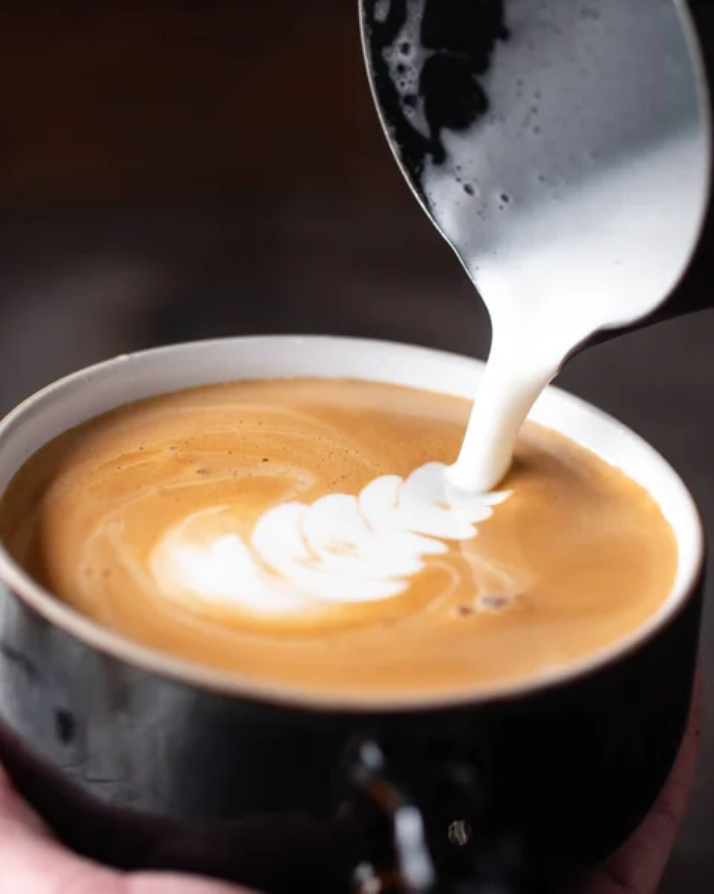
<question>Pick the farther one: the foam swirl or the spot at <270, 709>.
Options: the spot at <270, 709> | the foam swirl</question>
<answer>the foam swirl</answer>
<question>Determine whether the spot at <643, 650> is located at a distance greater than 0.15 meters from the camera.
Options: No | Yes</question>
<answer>Yes</answer>
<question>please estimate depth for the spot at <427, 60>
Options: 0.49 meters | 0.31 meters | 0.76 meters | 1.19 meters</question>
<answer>0.31 meters</answer>
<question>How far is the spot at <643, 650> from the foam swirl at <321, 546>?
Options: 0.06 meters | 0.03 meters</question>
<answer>0.06 meters</answer>
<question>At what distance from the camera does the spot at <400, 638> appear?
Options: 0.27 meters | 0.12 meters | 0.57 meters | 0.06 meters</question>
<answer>0.27 meters</answer>
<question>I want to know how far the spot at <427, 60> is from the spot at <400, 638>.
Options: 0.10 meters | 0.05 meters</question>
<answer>0.10 meters</answer>
